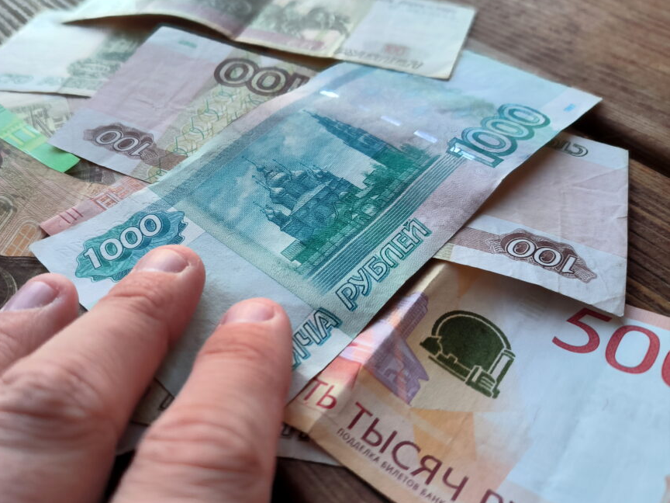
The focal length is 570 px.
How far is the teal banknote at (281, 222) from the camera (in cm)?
15.6
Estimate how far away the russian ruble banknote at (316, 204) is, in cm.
15.6
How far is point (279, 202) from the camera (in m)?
0.151
